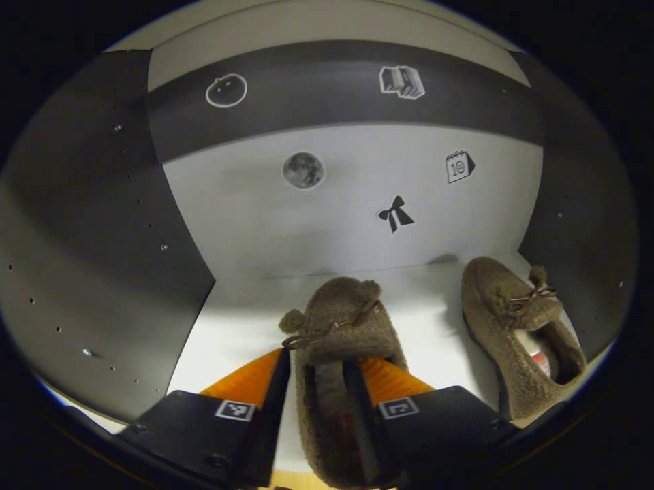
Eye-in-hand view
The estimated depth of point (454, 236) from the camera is 24.7 cm.
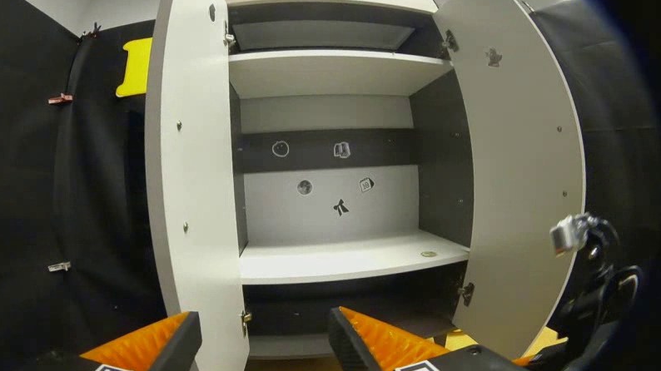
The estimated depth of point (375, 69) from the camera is 54.6 cm.
